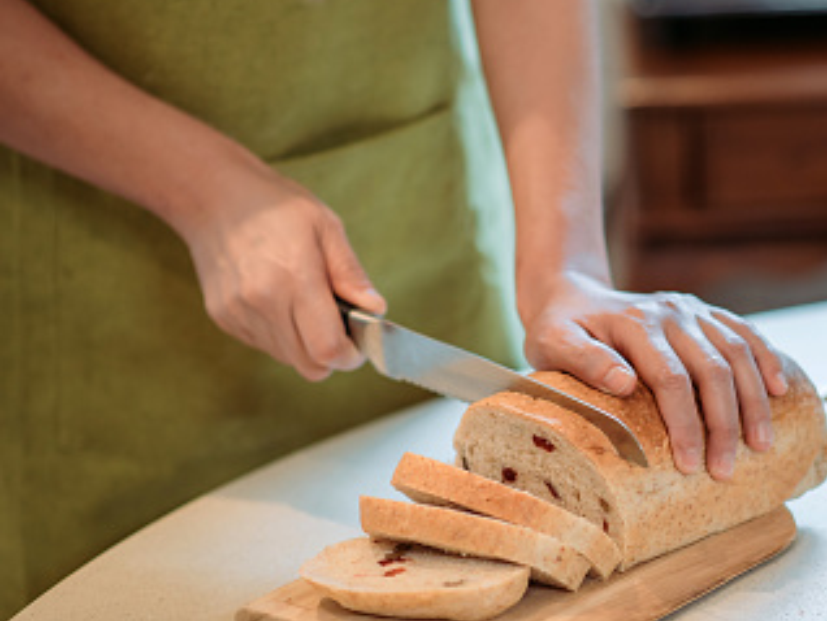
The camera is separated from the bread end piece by 110 cm.
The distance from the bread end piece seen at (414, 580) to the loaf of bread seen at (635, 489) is 12 cm.
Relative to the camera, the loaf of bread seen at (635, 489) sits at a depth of 114 cm.
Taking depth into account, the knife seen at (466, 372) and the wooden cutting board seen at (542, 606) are 15 cm apart.
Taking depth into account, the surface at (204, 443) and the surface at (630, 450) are 35 cm apart.
